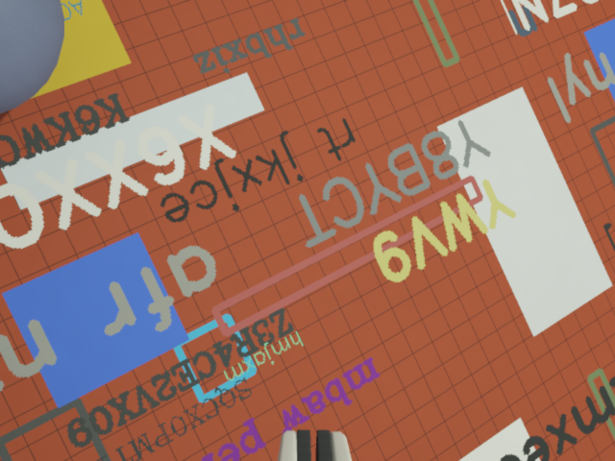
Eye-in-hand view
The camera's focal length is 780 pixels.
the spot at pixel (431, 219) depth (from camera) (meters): 0.364
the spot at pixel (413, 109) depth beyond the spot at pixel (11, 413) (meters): 0.084
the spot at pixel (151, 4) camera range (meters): 0.326
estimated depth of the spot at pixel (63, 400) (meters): 0.292
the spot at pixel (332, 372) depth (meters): 0.335
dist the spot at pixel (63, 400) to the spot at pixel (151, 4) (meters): 0.165
